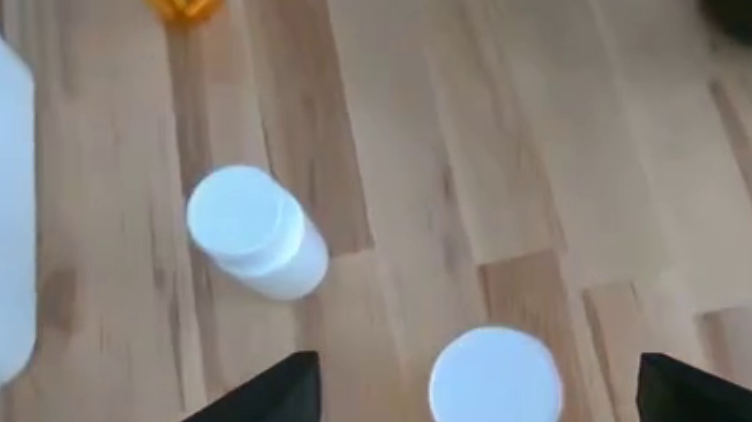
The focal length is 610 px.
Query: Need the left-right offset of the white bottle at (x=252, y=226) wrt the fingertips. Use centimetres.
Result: 7.4 cm to the left
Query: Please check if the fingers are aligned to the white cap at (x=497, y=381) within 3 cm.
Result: No
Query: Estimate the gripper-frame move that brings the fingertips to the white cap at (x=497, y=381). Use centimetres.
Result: 1.2 cm to the right, 4.9 cm down, 8.0 cm forward
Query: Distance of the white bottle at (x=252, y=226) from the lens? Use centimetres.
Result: 21.6 cm
